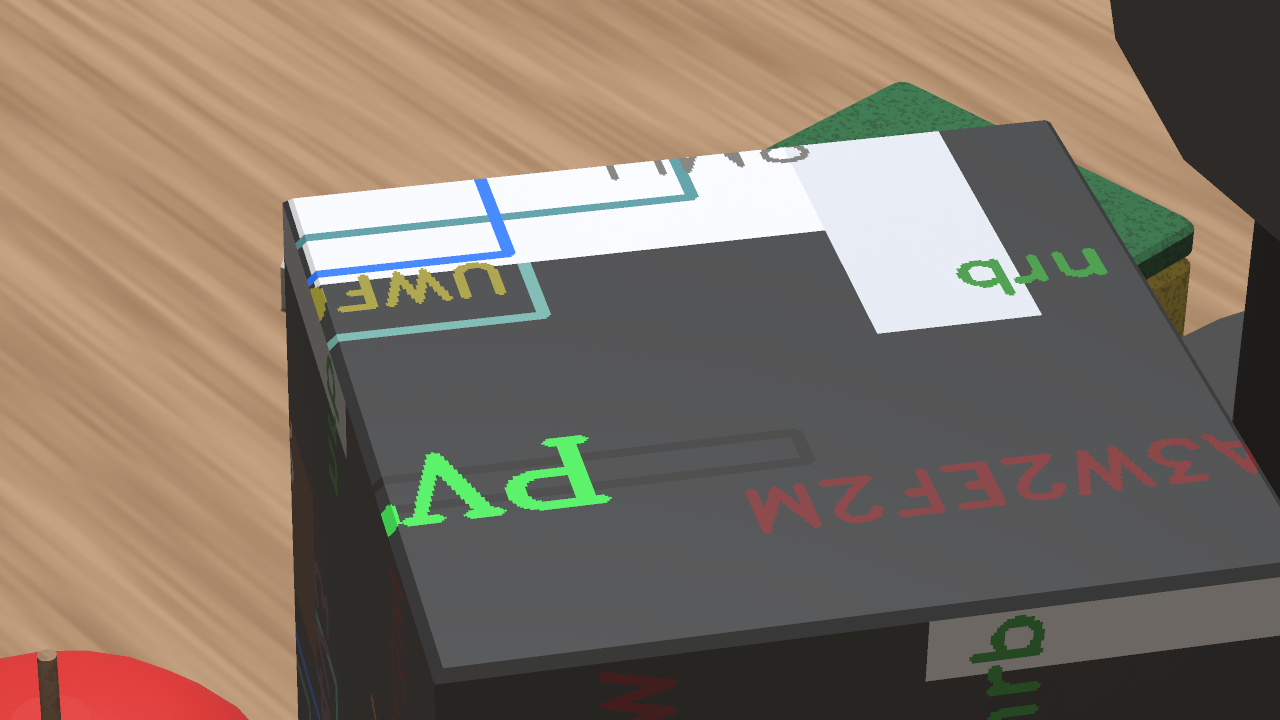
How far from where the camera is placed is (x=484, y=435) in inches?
13.85

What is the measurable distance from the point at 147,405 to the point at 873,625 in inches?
16.30

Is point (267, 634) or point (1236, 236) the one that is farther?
point (1236, 236)

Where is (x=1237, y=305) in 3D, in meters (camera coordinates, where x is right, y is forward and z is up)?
(0.103, 0.766, 0.009)

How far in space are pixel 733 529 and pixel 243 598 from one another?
356 mm

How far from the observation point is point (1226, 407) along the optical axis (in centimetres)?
67.7

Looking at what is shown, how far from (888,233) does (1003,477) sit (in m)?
0.037

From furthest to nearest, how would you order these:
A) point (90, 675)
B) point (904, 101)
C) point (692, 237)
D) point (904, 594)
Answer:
point (904, 101) > point (90, 675) > point (692, 237) > point (904, 594)

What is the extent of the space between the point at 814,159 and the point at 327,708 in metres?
0.065

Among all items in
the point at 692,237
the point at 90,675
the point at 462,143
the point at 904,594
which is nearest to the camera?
the point at 904,594

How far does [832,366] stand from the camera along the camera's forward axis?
36.1 centimetres

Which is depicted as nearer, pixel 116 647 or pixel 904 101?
pixel 116 647

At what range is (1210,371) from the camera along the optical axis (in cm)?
68.6

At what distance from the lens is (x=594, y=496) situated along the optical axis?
0.345 metres

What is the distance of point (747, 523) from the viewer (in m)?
0.342

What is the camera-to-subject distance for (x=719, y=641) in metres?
0.330

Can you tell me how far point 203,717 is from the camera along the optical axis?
22.42 inches

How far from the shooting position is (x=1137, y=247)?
704 mm

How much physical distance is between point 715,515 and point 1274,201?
0.271 meters

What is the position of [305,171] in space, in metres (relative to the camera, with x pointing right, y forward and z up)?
(-0.060, 0.798, 0.034)

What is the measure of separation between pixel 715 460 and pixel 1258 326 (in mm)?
306

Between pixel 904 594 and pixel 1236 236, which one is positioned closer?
pixel 904 594

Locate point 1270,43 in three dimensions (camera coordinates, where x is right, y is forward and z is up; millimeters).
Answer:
(84, 589, 42)
